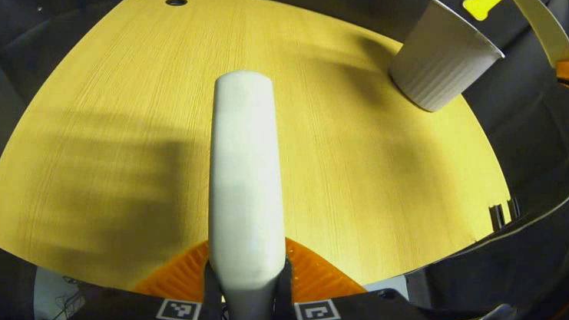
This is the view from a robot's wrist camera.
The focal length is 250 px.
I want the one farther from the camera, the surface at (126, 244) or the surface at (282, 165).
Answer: The surface at (282, 165)
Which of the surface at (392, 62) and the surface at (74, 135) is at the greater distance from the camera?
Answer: The surface at (392, 62)
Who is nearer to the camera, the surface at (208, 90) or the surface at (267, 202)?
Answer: The surface at (267, 202)
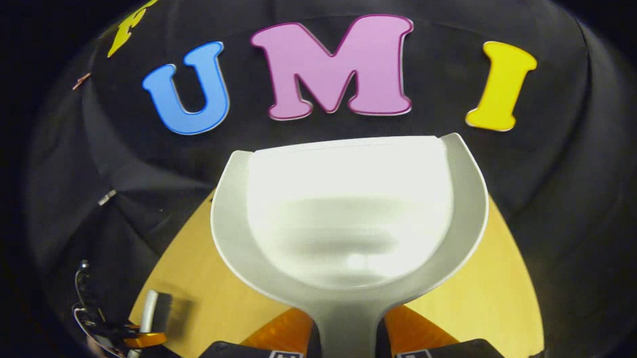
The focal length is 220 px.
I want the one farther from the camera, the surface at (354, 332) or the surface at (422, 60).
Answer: The surface at (422, 60)
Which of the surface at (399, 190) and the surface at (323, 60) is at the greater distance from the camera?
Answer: The surface at (323, 60)
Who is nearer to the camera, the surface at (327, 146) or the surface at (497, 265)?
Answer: The surface at (327, 146)
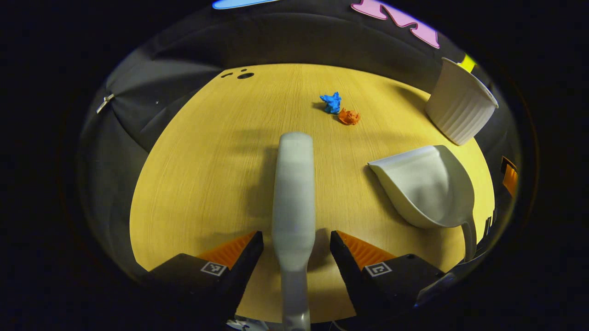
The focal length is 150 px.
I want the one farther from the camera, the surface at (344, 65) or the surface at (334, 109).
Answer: The surface at (344, 65)
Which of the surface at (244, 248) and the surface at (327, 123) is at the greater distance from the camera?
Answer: The surface at (327, 123)
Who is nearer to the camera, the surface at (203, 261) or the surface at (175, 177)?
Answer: The surface at (203, 261)
